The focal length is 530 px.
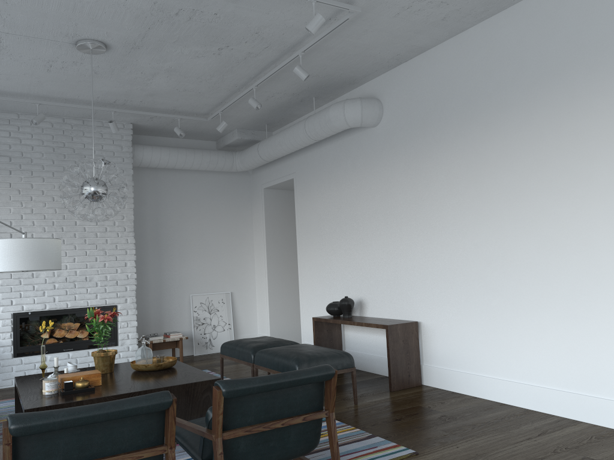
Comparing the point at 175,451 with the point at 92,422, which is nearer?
the point at 92,422

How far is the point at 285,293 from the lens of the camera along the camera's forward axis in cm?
822

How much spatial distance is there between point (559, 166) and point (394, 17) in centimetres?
178

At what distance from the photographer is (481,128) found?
4.57 m

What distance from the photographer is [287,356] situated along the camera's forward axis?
4.53 metres

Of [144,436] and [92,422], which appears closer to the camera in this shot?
[92,422]

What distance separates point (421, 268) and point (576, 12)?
252cm

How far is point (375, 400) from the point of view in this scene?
4685 mm

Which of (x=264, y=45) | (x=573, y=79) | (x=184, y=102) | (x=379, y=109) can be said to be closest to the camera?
(x=573, y=79)

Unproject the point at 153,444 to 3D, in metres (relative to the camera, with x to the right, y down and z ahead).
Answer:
(-0.67, 0.94, 2.32)

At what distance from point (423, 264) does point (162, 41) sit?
3154 millimetres

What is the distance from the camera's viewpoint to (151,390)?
3.72m

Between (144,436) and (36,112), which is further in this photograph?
(36,112)

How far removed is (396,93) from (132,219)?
3.73 metres

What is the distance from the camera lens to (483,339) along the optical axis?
180 inches

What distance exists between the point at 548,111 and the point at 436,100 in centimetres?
122

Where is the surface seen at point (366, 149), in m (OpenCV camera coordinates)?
(0.67, -0.90, 5.95)

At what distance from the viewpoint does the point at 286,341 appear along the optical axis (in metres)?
5.38

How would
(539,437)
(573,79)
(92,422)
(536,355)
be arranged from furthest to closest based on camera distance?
(536,355), (573,79), (539,437), (92,422)

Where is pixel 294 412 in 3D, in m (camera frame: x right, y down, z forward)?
(-0.06, 0.92, 2.68)

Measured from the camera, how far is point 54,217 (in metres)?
6.45

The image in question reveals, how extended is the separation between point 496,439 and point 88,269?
5.12 meters

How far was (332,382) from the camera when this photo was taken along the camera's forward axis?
2727 mm
